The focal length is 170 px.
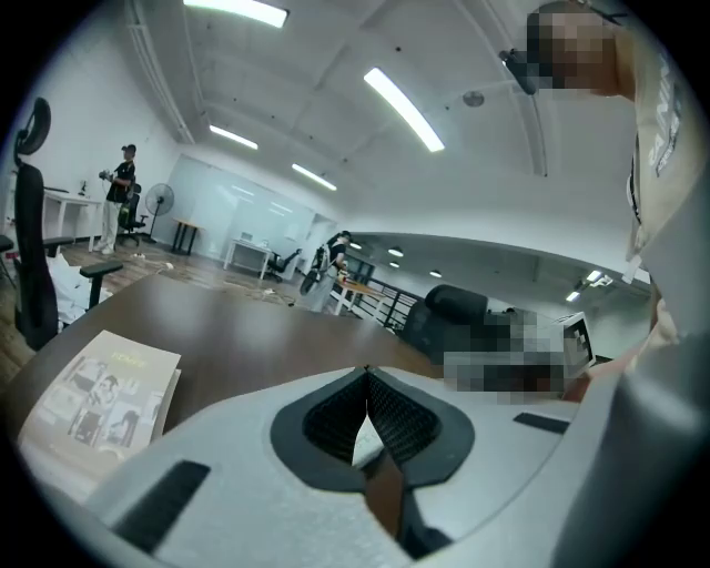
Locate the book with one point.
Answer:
(98, 398)

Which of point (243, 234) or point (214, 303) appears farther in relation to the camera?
point (243, 234)

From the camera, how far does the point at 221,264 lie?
3410mm

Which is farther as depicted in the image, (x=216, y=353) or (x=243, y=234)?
(x=243, y=234)

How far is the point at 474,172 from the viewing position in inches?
89.59

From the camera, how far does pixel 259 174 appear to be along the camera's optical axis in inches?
143.14

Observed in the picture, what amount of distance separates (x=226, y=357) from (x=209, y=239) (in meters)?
4.88

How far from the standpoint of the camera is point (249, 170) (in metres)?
3.46

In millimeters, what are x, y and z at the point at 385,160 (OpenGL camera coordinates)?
(565, 2769, -3209)

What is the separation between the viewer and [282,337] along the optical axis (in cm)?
47.6

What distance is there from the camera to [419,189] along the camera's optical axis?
319.9 cm

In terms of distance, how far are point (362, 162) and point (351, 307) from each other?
357.7cm

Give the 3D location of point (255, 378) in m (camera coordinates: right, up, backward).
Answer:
(-0.209, -0.189, -0.279)

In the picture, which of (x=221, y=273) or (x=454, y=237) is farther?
(x=221, y=273)

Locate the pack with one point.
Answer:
[363,444]

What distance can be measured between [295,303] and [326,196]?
3.60m

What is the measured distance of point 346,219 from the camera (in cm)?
540.8

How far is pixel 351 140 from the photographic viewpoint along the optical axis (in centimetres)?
297.1

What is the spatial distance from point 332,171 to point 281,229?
7.366ft
